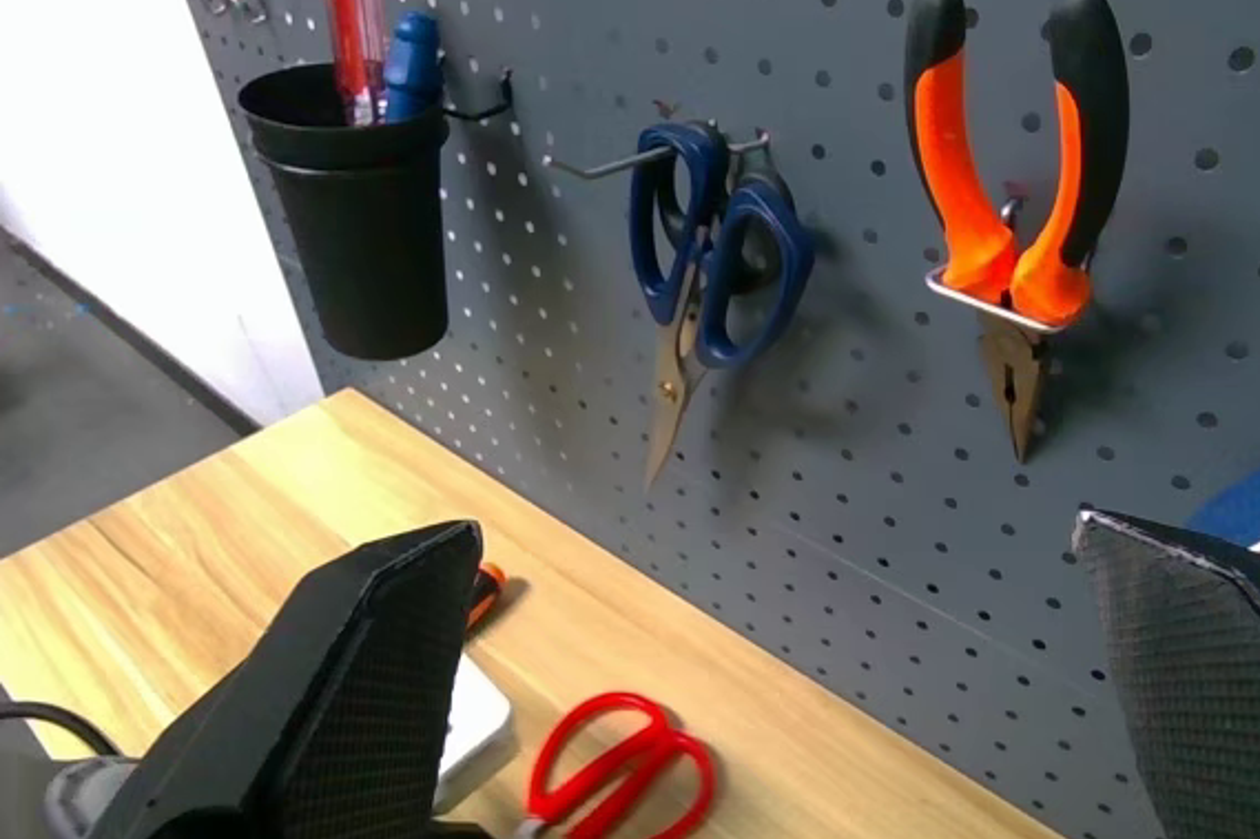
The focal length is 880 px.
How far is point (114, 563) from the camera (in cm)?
56.7
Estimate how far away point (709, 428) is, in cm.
42.6
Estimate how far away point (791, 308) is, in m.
0.310
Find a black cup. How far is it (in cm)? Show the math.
Location: (357, 187)
Endpoints: (293, 231), (438, 178)
Size in pixels = sqrt((438 - 293)^2 + (231 - 178)^2) = 154 px
Actual size: about 6.9 cm
Distance from the camera = focal length * actual size / size in pixels = 880 * 6.9 / 154 = 39.4 cm
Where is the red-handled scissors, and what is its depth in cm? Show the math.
Location: (647, 755)
Endpoints: (535, 768), (702, 818)
Size in pixels = sqrt((702 - 535)^2 + (818 - 768)^2) = 174 px
Actual size: about 8.8 cm
Distance from the camera = focal length * actual size / size in pixels = 880 * 8.8 / 174 = 44.5 cm
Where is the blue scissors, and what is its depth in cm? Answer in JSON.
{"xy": [740, 242], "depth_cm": 31.2}
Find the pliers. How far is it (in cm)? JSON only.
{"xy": [1041, 286], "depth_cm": 22.6}
